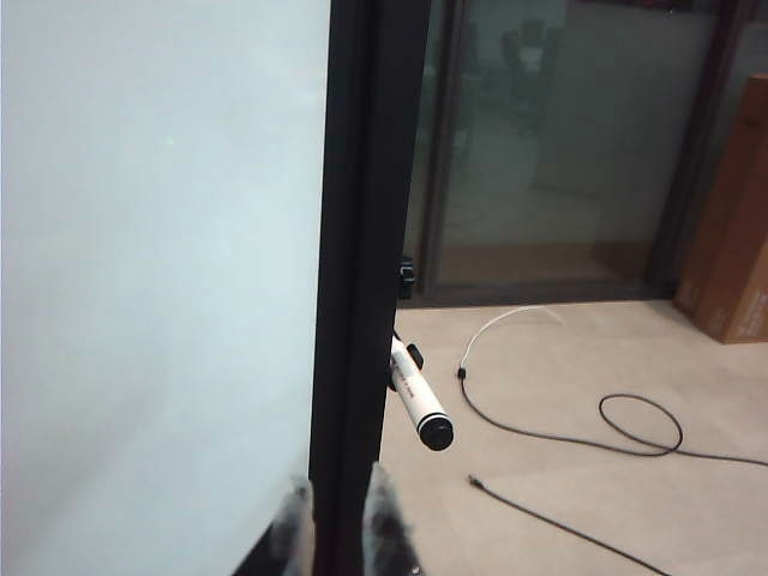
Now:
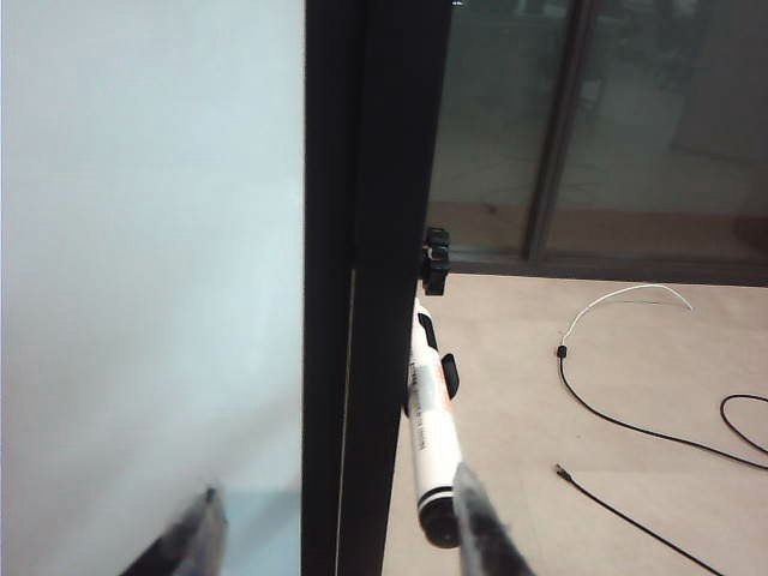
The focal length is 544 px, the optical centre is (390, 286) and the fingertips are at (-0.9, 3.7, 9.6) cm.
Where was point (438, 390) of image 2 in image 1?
[412, 364]
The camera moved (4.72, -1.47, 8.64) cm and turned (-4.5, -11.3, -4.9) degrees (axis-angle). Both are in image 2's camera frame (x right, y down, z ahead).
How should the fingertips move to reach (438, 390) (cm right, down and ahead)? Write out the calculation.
Match in image 1: (412, 364)
Lens distortion: small
Corrected for the turn = (412, 364) rotated by (4.5, 11.3, 4.9) degrees = (516, 328)
Disparity in x = 516 − 438 = 78 px
Pixels from centre = 516 − 390 = 126 px
Depth = (focal length × move right − pixels from centre × move ahead) / disparity = (544 × 4.72 − 126 × 8.64) / 78 = (2567.68 − 1088.64) / 78 = 1479.04 / 78 = 19.0 cm
Right of the camera = (x − centre x) × depth / focal length = (438 − 390) × 19.0 / 544 = 1.7 cm
Down from the camera = (y − centre y) × depth / focal length = (390 − 286) × 19.0 / 544 = 3.6 cm
From the fingertips = (right, down, depth) − fingertips = (1.7, 3.6, 19.0) − (-0.9, 3.7, 9.6) = (2.6, -0.1, 9.4) cm
Would the fingertips close on that exact spot? no
